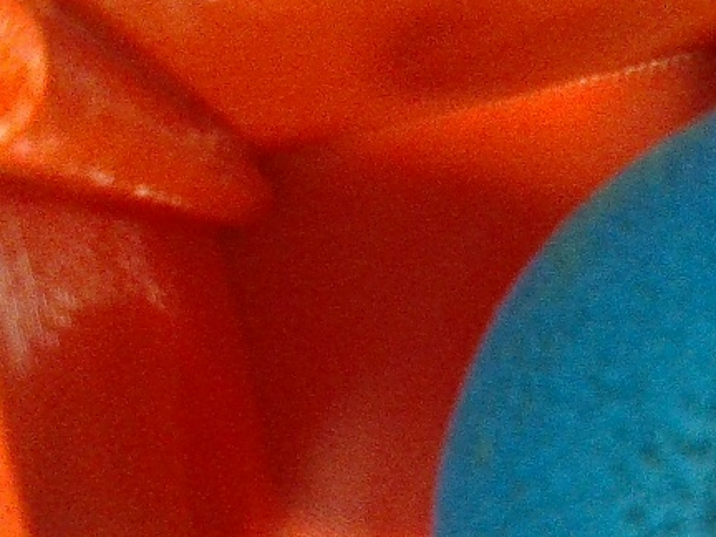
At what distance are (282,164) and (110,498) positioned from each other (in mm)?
71

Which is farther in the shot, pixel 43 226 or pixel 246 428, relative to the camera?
pixel 246 428

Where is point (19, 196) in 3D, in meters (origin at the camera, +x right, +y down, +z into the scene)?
(-0.023, -0.005, 0.069)

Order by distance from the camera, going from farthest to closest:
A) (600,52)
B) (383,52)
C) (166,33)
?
(600,52) > (383,52) > (166,33)

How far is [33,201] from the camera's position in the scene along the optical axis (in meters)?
0.071

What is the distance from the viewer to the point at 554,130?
0.136m

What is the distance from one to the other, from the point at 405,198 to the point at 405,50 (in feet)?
0.142

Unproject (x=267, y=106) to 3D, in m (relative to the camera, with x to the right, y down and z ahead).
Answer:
(-0.009, -0.017, 0.105)

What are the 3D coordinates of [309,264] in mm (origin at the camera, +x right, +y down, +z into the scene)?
(-7, -1, 138)

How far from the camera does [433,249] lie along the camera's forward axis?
137 mm

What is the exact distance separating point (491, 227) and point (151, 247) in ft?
0.173

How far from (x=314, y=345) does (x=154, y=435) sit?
5.0 centimetres

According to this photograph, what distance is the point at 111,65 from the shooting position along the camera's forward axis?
0.068m

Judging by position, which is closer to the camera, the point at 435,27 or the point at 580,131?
the point at 435,27

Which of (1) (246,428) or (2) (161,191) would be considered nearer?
(2) (161,191)

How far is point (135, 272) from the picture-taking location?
93mm

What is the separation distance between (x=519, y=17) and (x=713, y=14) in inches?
1.39

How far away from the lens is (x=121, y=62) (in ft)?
0.232

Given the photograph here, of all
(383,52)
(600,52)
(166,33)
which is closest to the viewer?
(166,33)

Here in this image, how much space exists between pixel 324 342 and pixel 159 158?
6.2 centimetres

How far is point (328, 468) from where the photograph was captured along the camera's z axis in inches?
5.44

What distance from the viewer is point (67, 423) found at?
6.9 cm

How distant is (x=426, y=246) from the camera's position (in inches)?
5.39
